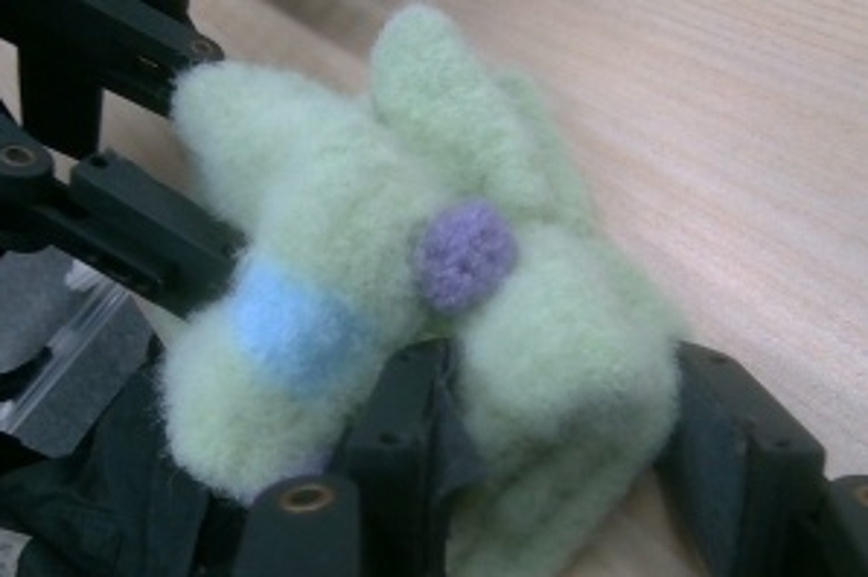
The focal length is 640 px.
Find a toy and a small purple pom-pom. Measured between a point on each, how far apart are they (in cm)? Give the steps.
Toy: pixel (400, 196), depth ≈ 9.0 cm
Small purple pom-pom: pixel (464, 252), depth ≈ 8.8 cm
Gap across the image ≈ 1.2 cm
Depth gap = 9.0 − 8.8 = 0.2 cm
Straight-line distance = √(gap across the image² + depth gap²) = √(1.2² + 0.2²) = 1.2 cm
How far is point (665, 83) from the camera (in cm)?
13.9
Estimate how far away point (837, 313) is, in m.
0.107
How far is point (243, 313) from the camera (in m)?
0.085
